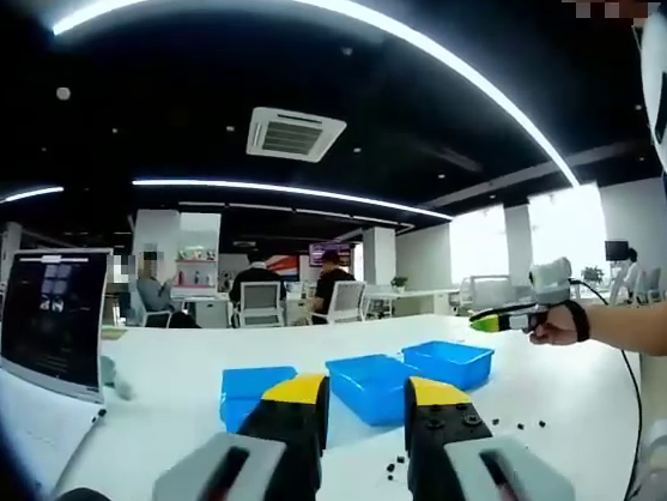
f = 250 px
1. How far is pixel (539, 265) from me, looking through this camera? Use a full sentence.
The distance between the lens and pixel (539, 265) is 12.1 inches.
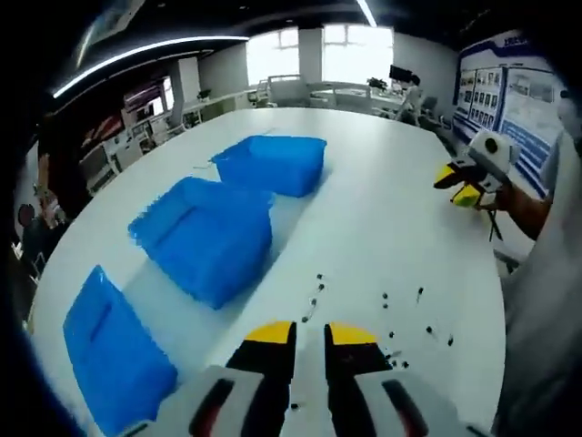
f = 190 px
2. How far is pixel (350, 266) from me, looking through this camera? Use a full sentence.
The distance between the lens and pixel (350, 266) is 7.5 inches.
